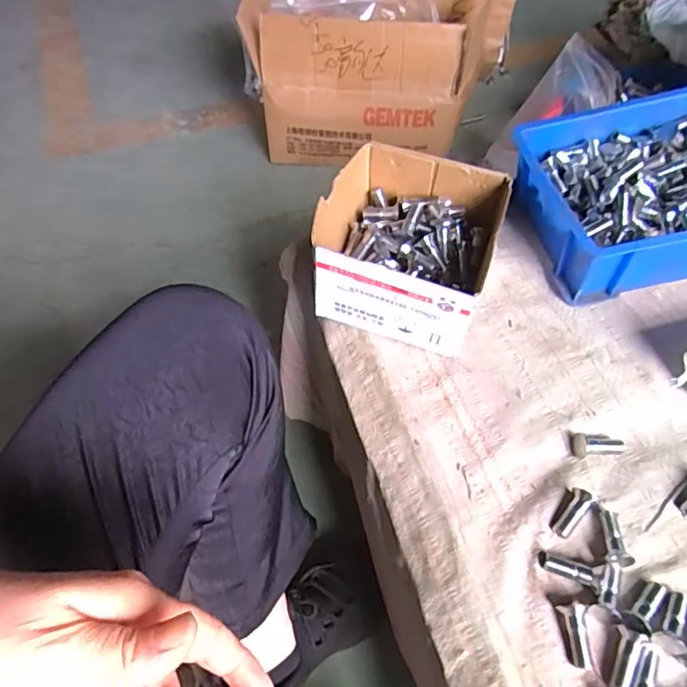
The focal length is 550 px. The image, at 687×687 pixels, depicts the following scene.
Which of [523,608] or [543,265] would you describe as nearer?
[523,608]

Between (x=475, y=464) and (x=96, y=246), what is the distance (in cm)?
83.2

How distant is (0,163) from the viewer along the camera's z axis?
44.29 inches

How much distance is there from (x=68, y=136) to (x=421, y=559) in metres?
1.171

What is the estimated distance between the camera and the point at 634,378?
45.0 centimetres

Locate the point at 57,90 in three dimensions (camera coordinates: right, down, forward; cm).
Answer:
(-68.4, -60.5, 130.7)

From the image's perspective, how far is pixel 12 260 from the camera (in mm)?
959

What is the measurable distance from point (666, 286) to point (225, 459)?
422 mm

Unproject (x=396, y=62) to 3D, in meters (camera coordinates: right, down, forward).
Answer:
(0.090, -0.479, 0.932)

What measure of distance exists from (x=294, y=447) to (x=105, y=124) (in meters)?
0.868

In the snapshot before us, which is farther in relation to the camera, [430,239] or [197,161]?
[197,161]

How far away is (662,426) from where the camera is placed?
43.1 cm

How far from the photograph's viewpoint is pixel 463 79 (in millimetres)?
941

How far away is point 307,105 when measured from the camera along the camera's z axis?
0.984 m

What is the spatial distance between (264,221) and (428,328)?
2.133 feet

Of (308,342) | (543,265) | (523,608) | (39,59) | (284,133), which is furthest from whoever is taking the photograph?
(39,59)

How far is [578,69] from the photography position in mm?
871

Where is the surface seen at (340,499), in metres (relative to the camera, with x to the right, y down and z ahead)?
(-0.004, 0.214, 0.752)

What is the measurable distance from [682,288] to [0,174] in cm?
119.8

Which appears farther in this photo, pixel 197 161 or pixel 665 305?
pixel 197 161

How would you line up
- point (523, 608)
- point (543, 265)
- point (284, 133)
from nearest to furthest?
point (523, 608), point (543, 265), point (284, 133)

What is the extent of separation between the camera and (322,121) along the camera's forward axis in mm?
997

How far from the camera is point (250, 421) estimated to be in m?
0.393
